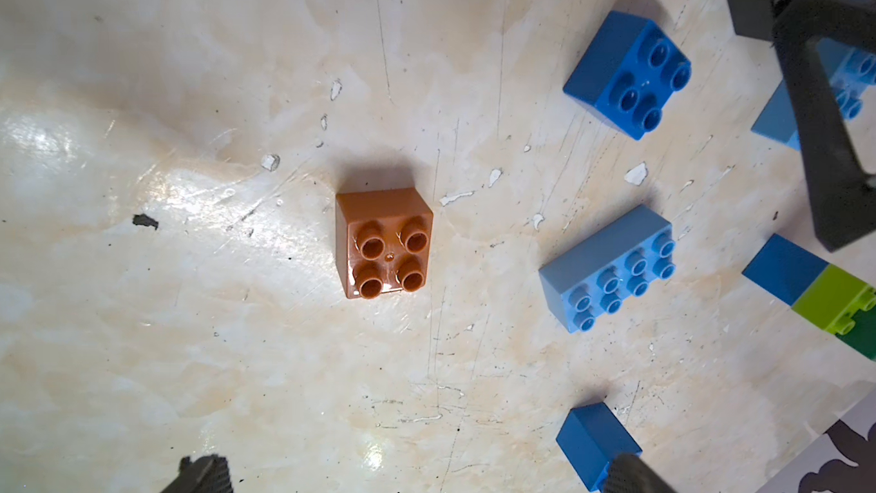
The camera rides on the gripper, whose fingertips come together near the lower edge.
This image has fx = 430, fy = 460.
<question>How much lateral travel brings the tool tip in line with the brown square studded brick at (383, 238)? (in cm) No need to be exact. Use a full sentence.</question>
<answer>With respect to the gripper tips, the lateral displacement of the brown square studded brick at (383, 238) is 1 cm left.</answer>
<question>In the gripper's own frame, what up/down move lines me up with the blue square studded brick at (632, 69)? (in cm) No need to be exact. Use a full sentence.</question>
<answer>The up/down move of the end effector in its own frame that lines it up with the blue square studded brick at (632, 69) is 7 cm up.</answer>
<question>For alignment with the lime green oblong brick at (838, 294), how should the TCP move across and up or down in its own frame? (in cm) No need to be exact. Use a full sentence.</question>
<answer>To line the gripper up with the lime green oblong brick at (838, 294) in its own frame, it should move 24 cm right and 5 cm down.</answer>
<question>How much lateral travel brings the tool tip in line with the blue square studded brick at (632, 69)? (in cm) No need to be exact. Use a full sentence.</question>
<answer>With respect to the gripper tips, the lateral displacement of the blue square studded brick at (632, 69) is 8 cm right.</answer>
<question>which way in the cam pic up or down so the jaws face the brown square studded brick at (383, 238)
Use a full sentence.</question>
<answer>To be aimed dead at the brown square studded brick at (383, 238), I should move in my camera view up.</answer>
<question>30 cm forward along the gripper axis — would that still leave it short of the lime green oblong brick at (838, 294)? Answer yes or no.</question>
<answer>no</answer>
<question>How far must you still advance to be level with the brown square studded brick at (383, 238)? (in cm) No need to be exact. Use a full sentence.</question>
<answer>The gripper's remaining advance to be level with the brown square studded brick at (383, 238) is 7 cm.</answer>
